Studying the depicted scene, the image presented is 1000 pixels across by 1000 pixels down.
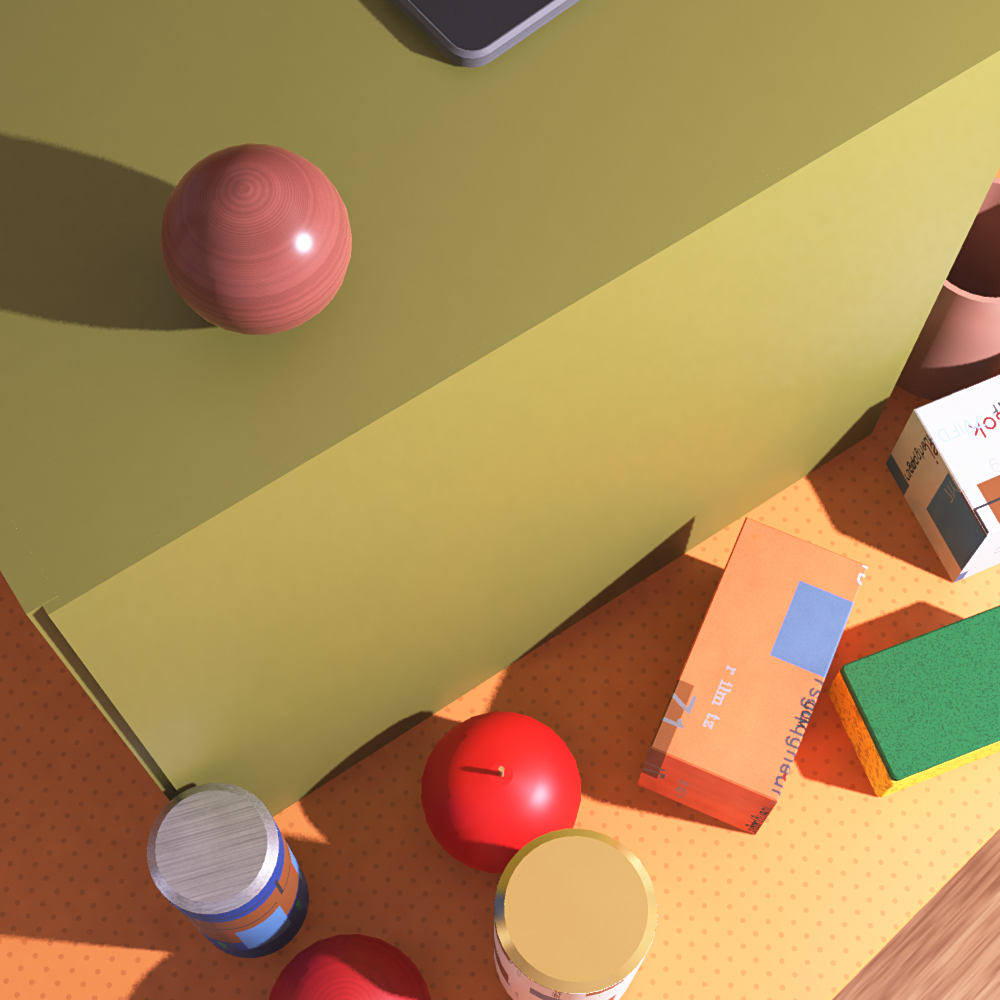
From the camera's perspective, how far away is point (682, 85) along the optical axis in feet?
1.915

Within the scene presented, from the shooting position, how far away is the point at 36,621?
52.0 centimetres

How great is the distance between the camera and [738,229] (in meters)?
0.583

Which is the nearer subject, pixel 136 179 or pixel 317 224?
pixel 317 224

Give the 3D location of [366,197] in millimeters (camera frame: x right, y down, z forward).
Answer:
(-43, -97, 567)

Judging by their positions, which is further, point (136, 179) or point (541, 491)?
point (541, 491)

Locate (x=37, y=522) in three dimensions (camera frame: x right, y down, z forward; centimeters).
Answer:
(-13.8, 0.7, 52.4)

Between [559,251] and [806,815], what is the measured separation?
0.389m

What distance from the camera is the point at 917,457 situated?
87.2 cm

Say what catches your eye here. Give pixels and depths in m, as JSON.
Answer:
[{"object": "can", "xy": [228, 869], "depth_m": 0.702}, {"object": "box", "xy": [752, 676], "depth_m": 0.796}]

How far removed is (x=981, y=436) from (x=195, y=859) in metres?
0.419

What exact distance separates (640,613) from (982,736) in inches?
6.90

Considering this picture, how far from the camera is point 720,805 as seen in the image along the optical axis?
0.820 metres

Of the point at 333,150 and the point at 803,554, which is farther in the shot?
the point at 803,554

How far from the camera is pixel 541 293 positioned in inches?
21.80

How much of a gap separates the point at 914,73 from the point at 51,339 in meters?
0.295

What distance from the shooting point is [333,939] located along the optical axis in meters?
0.775

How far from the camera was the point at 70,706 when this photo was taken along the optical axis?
0.865 metres
